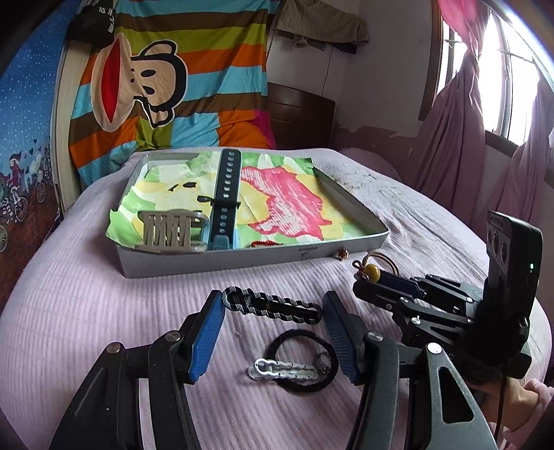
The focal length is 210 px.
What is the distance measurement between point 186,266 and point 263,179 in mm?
251

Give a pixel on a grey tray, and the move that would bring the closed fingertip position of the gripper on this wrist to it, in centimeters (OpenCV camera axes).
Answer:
[242, 258], offset (-2.7, -2.0, 6.0)

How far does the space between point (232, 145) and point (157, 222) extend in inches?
42.48

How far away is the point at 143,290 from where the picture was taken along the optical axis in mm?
151

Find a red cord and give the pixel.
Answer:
(267, 244)

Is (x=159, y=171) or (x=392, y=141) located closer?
(x=159, y=171)

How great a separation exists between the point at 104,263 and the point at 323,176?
16.04 inches

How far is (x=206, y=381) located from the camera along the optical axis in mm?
110

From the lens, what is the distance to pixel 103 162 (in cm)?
82.2

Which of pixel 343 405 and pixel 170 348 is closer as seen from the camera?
pixel 170 348

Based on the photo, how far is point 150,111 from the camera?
918 mm

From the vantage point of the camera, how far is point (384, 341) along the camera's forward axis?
0.217 ft

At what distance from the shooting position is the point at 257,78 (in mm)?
1159

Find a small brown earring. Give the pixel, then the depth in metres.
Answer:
(343,254), 0.246 metres

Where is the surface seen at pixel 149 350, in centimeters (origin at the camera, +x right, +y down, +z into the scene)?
(-4.5, 4.0, 6.0)

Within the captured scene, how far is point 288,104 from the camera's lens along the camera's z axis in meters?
1.415

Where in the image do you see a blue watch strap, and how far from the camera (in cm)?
[225,194], 16.6 cm

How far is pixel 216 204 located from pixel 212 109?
1259mm

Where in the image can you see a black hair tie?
(305,362)

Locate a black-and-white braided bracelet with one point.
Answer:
[274, 306]

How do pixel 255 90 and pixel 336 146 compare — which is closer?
pixel 255 90

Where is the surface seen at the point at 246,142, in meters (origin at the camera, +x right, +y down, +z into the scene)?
(-0.154, -0.566, 1.121)

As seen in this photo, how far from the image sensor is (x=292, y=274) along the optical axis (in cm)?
21.0
